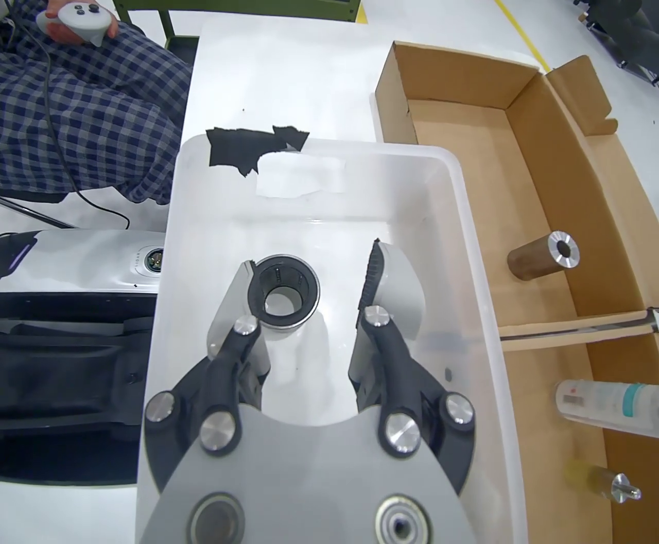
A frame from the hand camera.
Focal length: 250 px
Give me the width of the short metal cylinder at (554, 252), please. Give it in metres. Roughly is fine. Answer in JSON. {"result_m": 0.04}
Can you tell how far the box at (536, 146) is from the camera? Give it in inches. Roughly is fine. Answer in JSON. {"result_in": 12}
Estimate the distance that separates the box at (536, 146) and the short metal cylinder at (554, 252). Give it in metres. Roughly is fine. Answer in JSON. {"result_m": 0.18}
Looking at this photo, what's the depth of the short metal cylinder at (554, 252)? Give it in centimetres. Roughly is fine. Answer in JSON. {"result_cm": 22}
